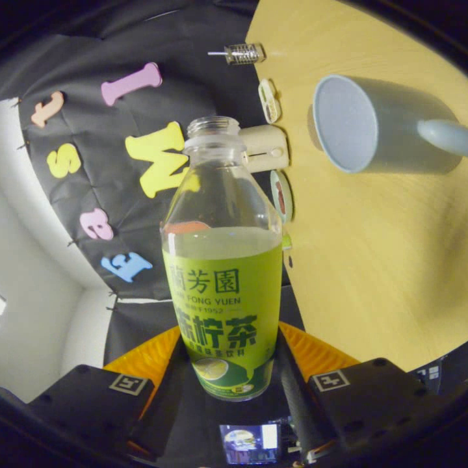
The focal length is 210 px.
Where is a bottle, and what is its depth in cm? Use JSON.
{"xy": [221, 225], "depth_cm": 8.4}
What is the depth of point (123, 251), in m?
1.194
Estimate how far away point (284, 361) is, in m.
0.092
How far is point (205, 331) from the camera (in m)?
0.091
